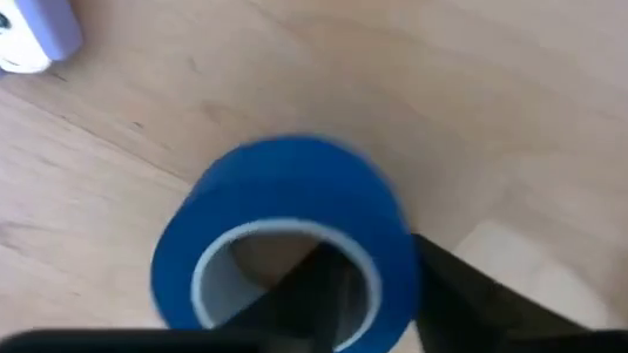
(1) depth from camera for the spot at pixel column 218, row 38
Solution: ~3.3 in
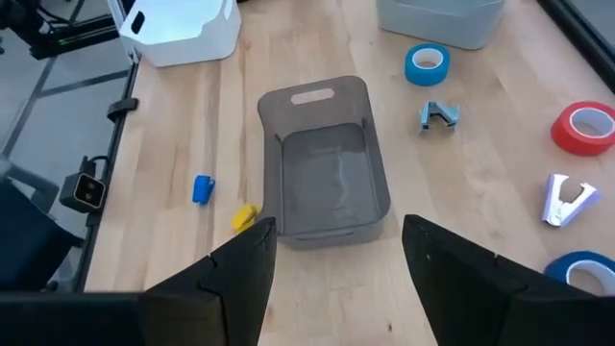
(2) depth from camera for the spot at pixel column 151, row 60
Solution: ~23.6 in
